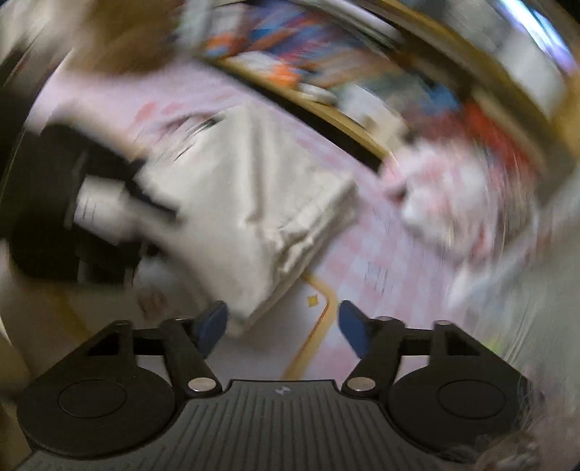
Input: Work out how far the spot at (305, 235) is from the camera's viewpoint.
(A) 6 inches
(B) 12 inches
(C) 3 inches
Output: (B)
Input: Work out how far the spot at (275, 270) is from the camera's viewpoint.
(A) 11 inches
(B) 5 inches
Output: (A)
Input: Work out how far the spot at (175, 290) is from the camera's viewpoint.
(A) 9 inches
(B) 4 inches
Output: (A)
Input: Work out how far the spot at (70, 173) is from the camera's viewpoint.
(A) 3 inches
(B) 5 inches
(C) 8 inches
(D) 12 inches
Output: (B)
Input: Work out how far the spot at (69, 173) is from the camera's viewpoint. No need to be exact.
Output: 5 inches.
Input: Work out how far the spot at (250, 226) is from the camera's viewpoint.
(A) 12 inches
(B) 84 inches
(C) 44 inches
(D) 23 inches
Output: (A)
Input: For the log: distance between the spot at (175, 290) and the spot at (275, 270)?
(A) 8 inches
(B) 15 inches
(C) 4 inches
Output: (C)
